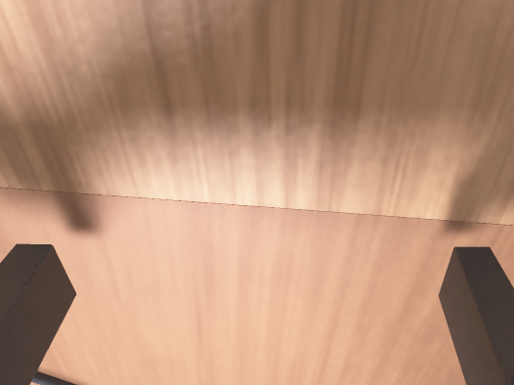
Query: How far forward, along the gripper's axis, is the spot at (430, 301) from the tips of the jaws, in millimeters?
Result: 19 mm ahead.
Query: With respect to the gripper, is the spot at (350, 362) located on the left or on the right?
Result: Going by the photo, right.
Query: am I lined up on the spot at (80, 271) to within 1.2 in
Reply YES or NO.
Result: NO
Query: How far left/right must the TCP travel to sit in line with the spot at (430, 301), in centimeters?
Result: Looks like 5.7 cm to the right.
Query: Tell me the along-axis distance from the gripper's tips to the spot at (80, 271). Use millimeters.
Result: That'd be 17 mm.
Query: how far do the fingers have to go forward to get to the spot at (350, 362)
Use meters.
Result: 0.020 m or so.
